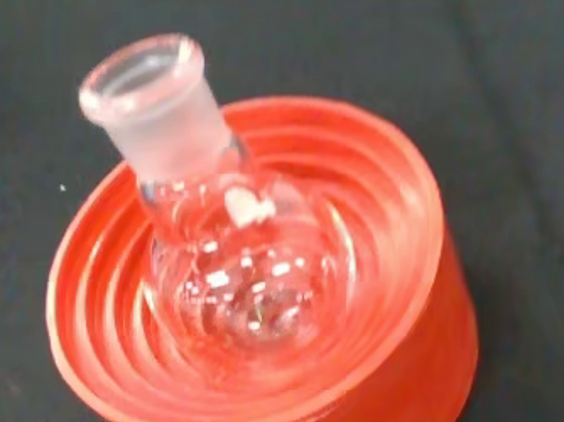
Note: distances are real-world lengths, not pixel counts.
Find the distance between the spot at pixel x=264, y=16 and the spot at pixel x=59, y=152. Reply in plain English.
0.085 m
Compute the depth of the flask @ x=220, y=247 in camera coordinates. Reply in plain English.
I'd say 0.232 m.
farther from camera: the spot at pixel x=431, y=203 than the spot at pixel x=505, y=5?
No
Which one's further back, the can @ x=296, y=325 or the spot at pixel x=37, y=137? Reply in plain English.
I'd need a view that shows the can, and this one doesn't.
